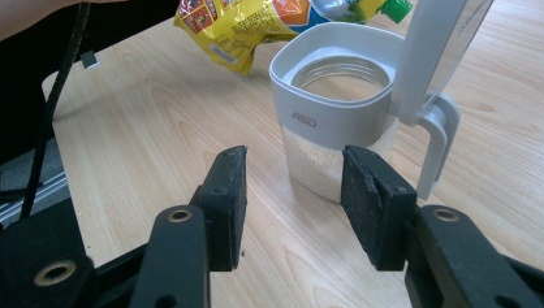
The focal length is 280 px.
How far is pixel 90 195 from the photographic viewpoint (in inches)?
10.58

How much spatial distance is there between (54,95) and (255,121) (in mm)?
278

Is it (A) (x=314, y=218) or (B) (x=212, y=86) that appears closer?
(A) (x=314, y=218)

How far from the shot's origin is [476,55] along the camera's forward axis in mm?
302

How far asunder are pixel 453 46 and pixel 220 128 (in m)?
0.229

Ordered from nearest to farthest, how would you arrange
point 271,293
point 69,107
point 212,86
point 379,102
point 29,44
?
1. point 379,102
2. point 271,293
3. point 212,86
4. point 69,107
5. point 29,44

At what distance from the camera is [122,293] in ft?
0.199

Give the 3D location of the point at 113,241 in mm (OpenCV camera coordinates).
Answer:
(-131, 72, 233)

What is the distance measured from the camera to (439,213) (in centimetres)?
6.8

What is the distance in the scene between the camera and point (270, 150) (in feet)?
0.873

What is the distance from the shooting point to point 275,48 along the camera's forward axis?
37.4 centimetres

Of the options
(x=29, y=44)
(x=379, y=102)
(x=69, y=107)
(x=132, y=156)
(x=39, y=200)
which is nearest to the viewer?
(x=379, y=102)

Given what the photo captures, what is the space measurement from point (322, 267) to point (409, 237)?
134mm

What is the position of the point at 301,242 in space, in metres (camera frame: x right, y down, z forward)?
(0.021, 0.064, 0.206)

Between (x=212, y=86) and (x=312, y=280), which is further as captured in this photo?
(x=212, y=86)

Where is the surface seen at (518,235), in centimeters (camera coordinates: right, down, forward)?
(16.2, 5.4, 18.4)

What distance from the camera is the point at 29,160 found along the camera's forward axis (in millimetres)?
1257

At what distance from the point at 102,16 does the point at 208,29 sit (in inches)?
35.80

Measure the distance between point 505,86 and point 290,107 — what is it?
0.237 metres

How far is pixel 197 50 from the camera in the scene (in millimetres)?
406

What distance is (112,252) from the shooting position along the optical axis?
22.7cm

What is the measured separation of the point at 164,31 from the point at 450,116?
0.450m

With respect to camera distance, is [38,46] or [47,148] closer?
[38,46]
